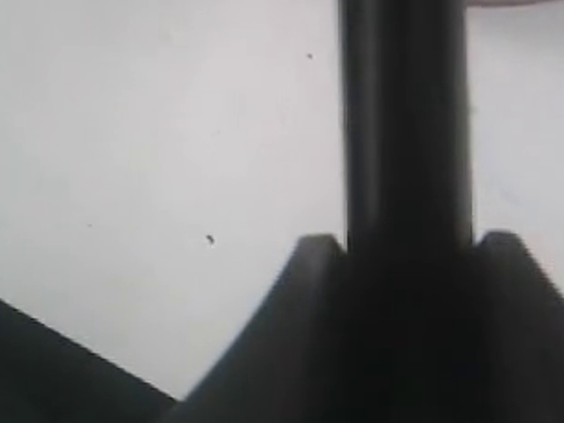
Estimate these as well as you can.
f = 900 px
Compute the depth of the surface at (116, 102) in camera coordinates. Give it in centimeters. 31.1 centimeters.
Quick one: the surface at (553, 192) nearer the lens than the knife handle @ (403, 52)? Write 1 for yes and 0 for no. 0
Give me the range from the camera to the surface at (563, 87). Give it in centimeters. 24.3 centimeters.
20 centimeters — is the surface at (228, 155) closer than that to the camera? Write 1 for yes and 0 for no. 0
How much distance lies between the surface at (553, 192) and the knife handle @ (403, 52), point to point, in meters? 0.173 meters.
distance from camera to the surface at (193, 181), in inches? 12.2 inches.
